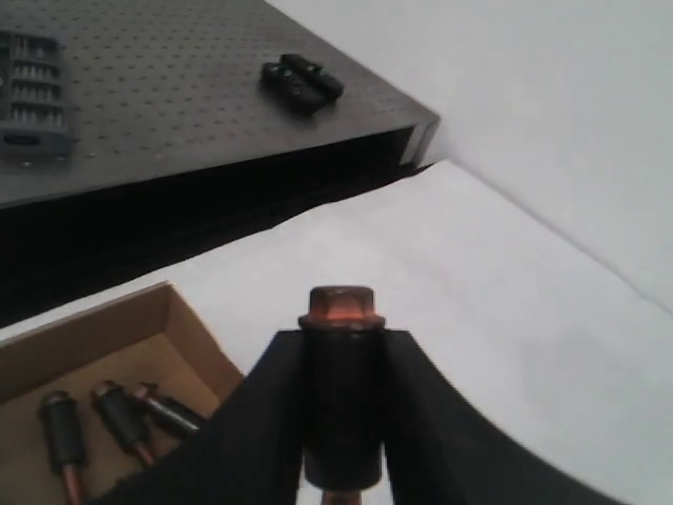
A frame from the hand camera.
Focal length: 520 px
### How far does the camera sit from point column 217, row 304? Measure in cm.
40.1 centimetres

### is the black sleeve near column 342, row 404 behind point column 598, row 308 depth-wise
no

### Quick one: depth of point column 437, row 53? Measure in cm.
71.4 centimetres

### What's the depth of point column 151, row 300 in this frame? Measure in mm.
336 millimetres

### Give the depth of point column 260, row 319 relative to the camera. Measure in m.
0.403 metres

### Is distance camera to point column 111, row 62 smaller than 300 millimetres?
no

